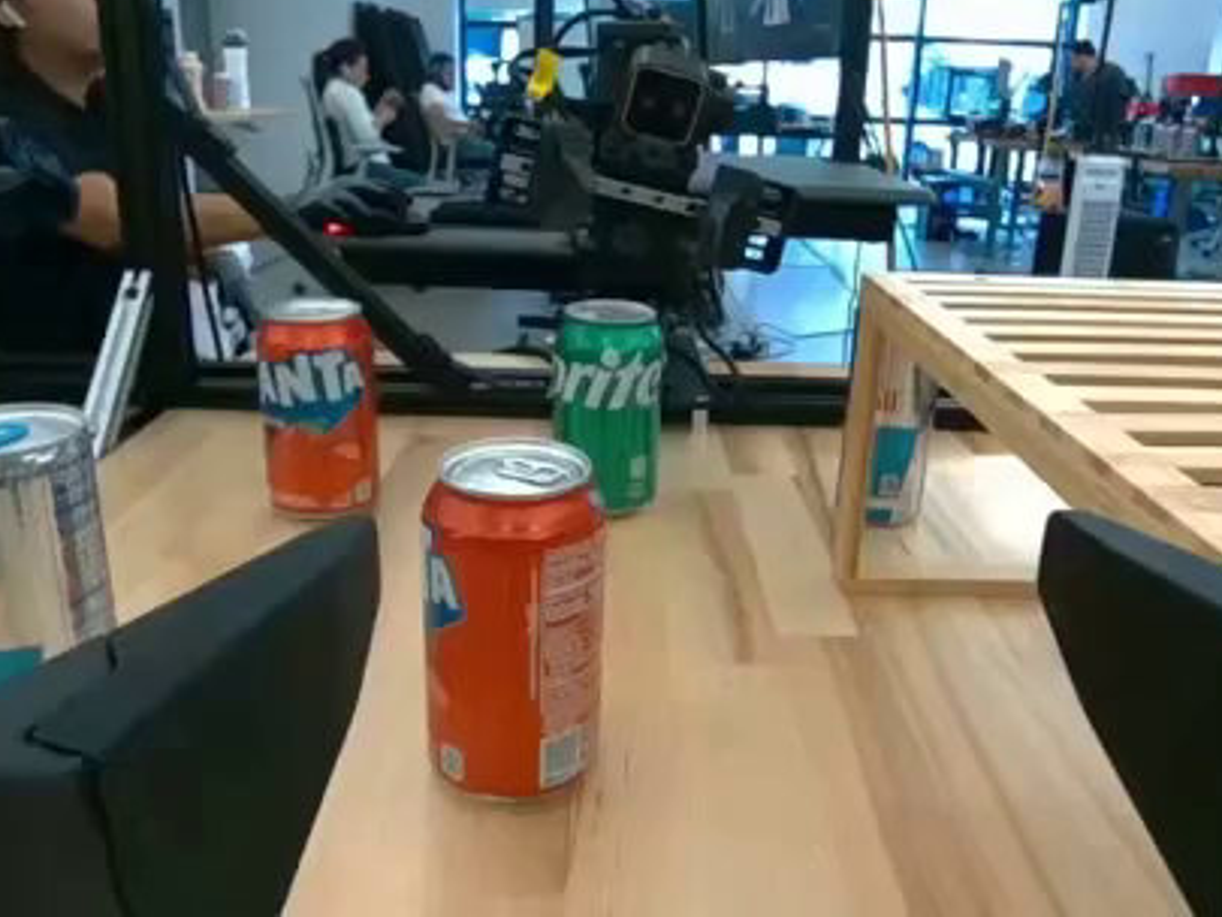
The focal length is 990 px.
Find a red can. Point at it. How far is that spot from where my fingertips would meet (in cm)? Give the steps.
Where the fingertips would meet: at (725, 551), depth ≈ 10.9 cm
Red can: at (511, 511), depth ≈ 32.2 cm
Ahead = object depth − fingertip depth = 32.2 − 10.9 = 21.3 cm
Right of the fingertips ≈ -4.9 cm
Down from the fingertips ≈ 2.3 cm
Distance = √(ahead² + right² + down²) = √(21.3² + (-4.9)² + 2.3²) = 22.0 cm
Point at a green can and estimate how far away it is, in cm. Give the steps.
Position in the image: (607, 378)
Edges: (556, 405), (658, 408)
Size in pixels = √((658 − 556)² + (408 − 405)²) = 102 px
Physical size ≈ 6.0 cm
Distance = focal length × physical size ÷ size in pixels = 990 × 6.0 ÷ 102 = 58.2 cm
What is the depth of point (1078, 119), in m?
4.878
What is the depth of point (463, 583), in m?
0.327
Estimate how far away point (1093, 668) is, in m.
0.096
